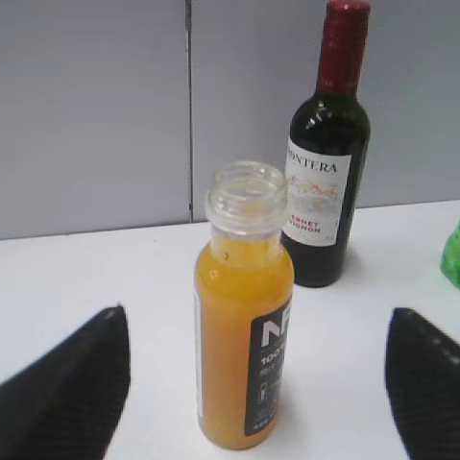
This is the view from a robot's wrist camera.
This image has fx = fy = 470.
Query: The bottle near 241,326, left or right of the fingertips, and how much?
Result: 0.2 inches to the left.
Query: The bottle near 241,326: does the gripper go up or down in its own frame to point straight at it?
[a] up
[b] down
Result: [b]
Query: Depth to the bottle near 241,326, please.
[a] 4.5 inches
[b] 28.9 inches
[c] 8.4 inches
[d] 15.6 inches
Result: [c]
